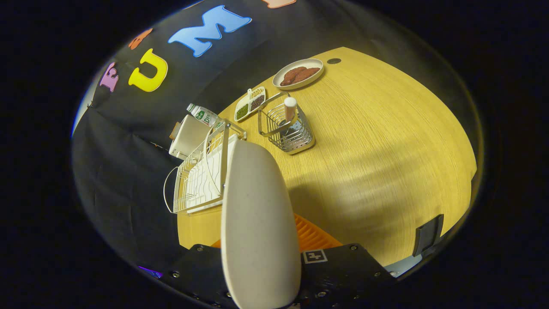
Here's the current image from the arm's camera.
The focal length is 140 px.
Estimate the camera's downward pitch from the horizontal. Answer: ~46 deg
